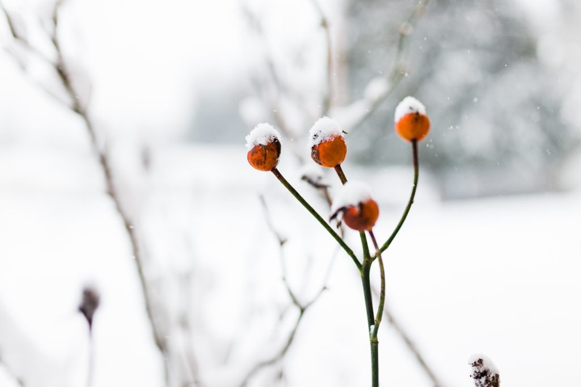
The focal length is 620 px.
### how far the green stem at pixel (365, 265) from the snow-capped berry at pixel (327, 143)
roughly 3.7 centimeters

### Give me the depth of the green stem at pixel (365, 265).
That's 17.7 centimeters.

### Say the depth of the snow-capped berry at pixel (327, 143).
That's 18.0 centimeters.

